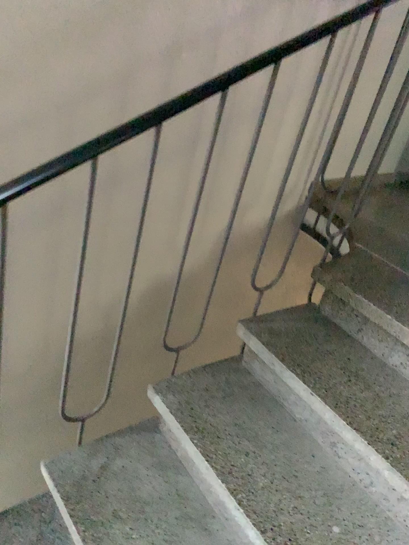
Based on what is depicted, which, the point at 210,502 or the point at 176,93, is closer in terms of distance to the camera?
the point at 210,502

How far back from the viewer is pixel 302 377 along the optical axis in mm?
1311

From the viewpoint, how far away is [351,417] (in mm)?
1208

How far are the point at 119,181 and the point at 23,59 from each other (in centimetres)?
49

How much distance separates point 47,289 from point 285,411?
0.84m

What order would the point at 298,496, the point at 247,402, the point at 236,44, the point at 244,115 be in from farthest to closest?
the point at 244,115
the point at 236,44
the point at 247,402
the point at 298,496

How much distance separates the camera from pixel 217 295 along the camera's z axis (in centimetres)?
225

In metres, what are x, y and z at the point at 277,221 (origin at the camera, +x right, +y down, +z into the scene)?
(0.36, -0.22, 2.19)

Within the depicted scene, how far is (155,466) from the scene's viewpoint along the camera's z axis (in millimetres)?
1316

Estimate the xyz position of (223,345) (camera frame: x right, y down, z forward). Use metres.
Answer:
(0.10, 0.41, 2.37)

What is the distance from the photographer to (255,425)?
1.31 meters

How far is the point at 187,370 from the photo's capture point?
152 centimetres

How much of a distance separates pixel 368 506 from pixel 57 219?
1156 mm

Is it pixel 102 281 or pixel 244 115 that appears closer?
pixel 102 281

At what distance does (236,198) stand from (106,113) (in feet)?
1.75

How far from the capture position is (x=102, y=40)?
1.16 m

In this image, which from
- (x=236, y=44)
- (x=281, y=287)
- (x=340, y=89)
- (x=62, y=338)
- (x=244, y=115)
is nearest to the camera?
(x=236, y=44)

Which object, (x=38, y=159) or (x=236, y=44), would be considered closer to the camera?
(x=38, y=159)

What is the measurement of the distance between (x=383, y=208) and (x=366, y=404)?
124cm

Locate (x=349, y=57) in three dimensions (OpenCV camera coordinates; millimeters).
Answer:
(650, -934, 2012)

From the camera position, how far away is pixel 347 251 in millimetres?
1979

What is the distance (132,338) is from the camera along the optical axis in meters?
1.91

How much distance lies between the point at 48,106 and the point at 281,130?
40.3 inches
